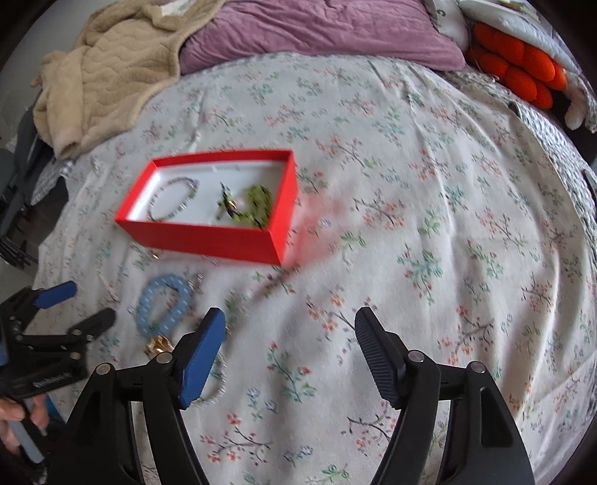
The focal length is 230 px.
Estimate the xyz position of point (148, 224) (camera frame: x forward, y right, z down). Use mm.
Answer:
(182, -133, -26)

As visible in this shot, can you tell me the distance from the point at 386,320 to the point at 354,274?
4.7 cm

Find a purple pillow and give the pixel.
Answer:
(317, 29)

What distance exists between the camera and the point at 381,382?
75mm

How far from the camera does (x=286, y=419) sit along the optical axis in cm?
14.2

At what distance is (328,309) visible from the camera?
6.94 inches

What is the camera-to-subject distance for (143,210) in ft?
0.705

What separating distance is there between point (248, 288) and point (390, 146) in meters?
0.239

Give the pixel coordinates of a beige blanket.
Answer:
(111, 71)

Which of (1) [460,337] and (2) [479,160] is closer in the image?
(1) [460,337]

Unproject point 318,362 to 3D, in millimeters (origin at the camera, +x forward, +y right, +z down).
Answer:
(161, 20, 84)

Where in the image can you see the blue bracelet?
(163, 305)

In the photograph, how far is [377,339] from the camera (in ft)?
0.279

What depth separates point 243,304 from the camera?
19.2 centimetres

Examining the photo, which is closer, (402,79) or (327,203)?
(327,203)

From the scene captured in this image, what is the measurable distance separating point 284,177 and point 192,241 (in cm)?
9.9

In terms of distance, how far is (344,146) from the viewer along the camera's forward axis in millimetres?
258

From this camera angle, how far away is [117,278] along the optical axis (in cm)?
21.7

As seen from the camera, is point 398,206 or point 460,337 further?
point 398,206

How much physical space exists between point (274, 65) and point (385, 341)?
19.24 inches
